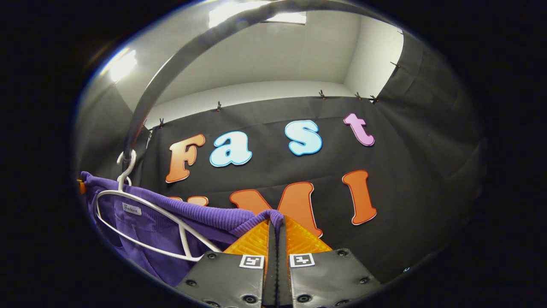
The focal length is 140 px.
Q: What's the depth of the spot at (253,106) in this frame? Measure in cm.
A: The depth is 83.2 cm.
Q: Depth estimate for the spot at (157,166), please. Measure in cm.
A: 63.2 cm, roughly.
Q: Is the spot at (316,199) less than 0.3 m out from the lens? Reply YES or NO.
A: NO
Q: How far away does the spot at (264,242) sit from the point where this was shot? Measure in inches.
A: Somewhere near 3.5 in.
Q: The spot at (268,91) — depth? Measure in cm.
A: The camera is 137.5 cm from the spot at (268,91).
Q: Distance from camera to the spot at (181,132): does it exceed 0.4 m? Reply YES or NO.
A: YES
